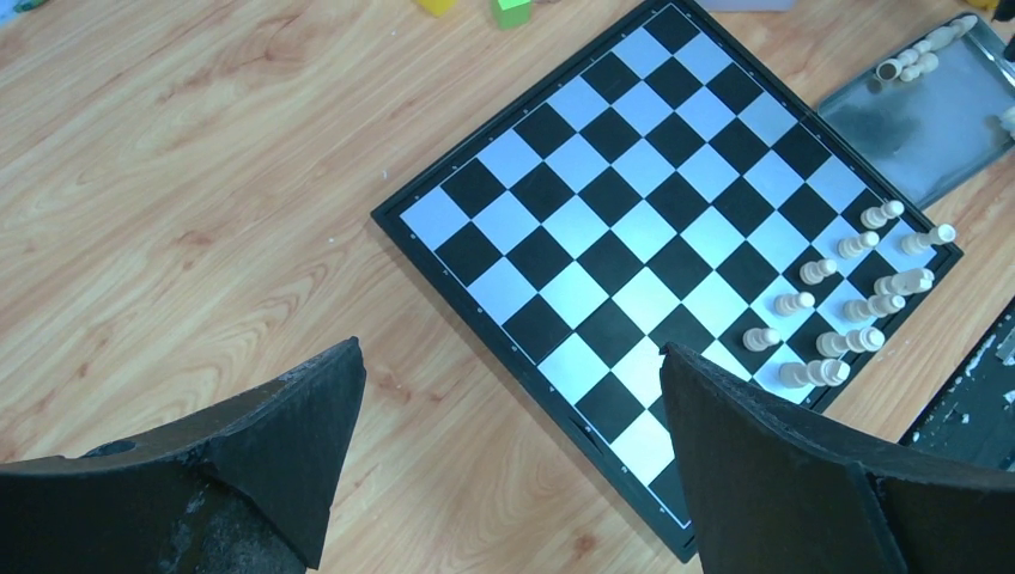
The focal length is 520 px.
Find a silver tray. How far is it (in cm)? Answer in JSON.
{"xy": [921, 126], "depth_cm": 43.6}
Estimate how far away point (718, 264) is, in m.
0.375
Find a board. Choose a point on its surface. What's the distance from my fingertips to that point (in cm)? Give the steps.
Where the fingertips would meet: at (511, 352), depth ≈ 14.9 cm
Board: at (611, 227), depth ≈ 37.6 cm
Forward = object depth - fingertip depth = 37.6 - 14.9 = 22.7 cm
Right of the fingertips ≈ 7.0 cm
Down from the fingertips ≈ -6.4 cm
Total distance = sqrt(forward^2 + right^2 + down^2) = sqrt(22.7^2 + 7.0^2 + (-6.4)^2) = 24.6 cm
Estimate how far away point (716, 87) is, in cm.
40.8
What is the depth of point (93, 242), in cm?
37.0
